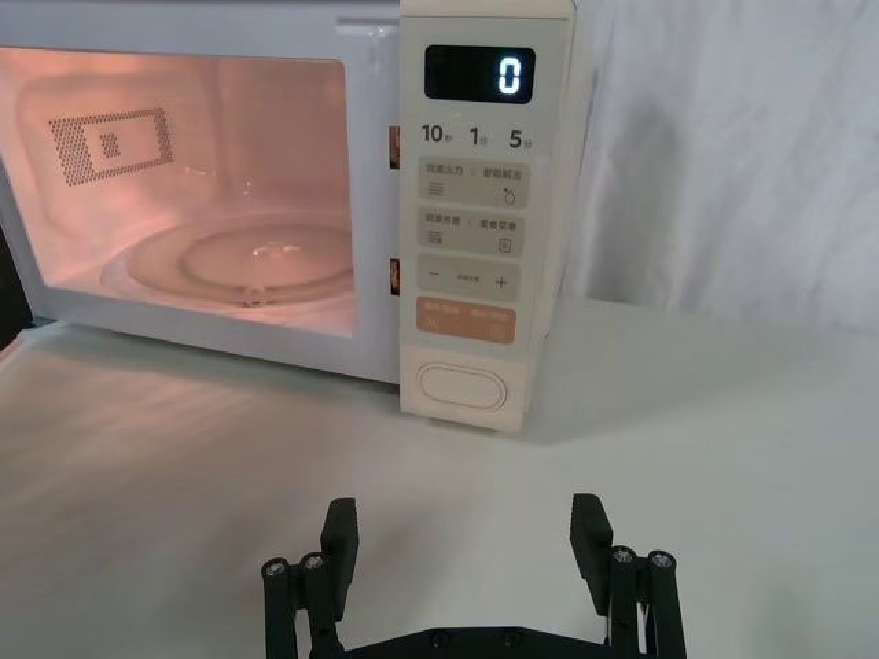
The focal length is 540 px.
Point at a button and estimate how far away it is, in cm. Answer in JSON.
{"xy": [463, 389], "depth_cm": 34.0}
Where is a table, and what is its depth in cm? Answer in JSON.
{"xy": [687, 455], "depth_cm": 35.3}
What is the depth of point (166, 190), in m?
0.585
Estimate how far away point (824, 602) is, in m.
0.262
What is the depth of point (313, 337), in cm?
38.4
